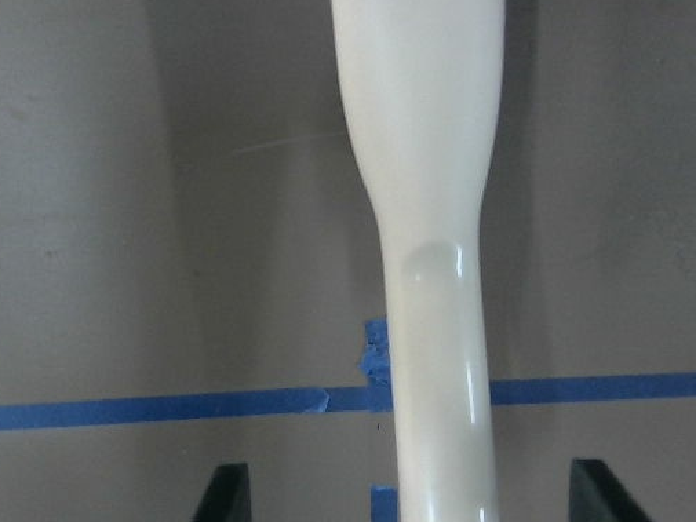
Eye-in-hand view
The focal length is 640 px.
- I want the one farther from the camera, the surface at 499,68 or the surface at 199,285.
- The surface at 199,285
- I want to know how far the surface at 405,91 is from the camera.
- 5.5 inches
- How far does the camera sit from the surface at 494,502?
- 6.4 inches
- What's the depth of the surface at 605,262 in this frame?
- 8.3 inches
